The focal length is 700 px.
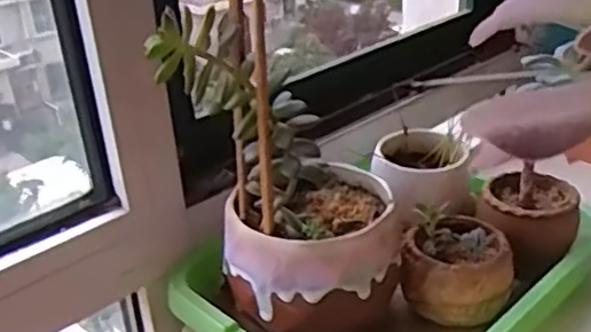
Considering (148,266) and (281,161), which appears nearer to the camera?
(281,161)

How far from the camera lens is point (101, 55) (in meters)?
0.480

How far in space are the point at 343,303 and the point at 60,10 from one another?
272 mm

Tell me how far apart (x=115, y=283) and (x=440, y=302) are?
0.249 metres

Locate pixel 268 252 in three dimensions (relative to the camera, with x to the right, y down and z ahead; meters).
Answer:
(-0.018, 0.059, 0.469)

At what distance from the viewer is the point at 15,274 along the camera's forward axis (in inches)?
18.90

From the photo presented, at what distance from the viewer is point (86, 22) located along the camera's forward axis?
0.475 metres

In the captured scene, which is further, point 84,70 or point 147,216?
point 147,216

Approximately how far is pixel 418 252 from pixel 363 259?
0.068m

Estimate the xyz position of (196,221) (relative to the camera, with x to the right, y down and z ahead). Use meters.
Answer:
(-0.082, 0.046, 0.578)

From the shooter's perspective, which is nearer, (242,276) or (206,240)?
(242,276)

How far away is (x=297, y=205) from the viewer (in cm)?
54.1

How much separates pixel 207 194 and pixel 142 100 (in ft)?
0.351

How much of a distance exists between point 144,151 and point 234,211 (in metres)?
0.088

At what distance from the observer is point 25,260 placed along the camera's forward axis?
0.487m

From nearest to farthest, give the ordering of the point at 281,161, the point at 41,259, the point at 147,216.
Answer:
the point at 281,161, the point at 41,259, the point at 147,216

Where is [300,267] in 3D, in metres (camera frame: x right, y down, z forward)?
(0.004, 0.068, 0.462)

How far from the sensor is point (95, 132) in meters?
0.512

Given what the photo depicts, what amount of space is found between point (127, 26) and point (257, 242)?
17.1cm

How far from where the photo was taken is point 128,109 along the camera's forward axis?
0.506 m

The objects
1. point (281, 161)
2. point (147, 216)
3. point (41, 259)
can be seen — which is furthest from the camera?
point (147, 216)

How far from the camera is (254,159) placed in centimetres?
44.5

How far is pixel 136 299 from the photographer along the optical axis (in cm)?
56.4
